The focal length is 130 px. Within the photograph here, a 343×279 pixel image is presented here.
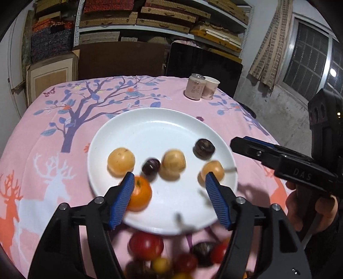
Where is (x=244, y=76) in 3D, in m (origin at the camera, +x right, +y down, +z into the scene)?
(1.019, -0.886, 1.416)

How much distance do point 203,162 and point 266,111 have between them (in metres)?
1.522

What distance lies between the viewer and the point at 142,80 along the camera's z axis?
1.668ft

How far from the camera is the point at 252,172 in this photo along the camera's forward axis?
0.257 m

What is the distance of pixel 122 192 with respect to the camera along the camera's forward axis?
0.291 ft

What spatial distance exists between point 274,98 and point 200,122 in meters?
1.461

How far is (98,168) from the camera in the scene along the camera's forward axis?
176 mm

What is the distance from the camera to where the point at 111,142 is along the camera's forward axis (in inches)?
8.80

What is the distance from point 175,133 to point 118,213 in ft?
0.767

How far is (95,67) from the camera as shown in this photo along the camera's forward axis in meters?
0.935

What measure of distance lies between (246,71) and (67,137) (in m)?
1.942

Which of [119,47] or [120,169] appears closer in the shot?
[120,169]

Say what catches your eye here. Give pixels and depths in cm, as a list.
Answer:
- red tomato [146, 244]: 10.6 cm
- paper cup [211, 88]: 46.8 cm
- white plate [163, 129]: 29.4 cm
- small dark plum [151, 166]: 18.0 cm
- drink can [194, 90]: 45.0 cm
- blurred yellow fruit [174, 162]: 18.8 cm

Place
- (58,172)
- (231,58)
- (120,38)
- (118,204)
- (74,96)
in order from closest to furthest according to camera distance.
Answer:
(118,204) → (58,172) → (74,96) → (120,38) → (231,58)

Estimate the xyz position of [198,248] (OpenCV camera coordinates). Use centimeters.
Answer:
(3.7, 13.6, 12.4)

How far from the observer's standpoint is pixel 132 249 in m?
0.102

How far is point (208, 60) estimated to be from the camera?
3.882 ft

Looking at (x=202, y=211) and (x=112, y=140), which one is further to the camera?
(x=112, y=140)
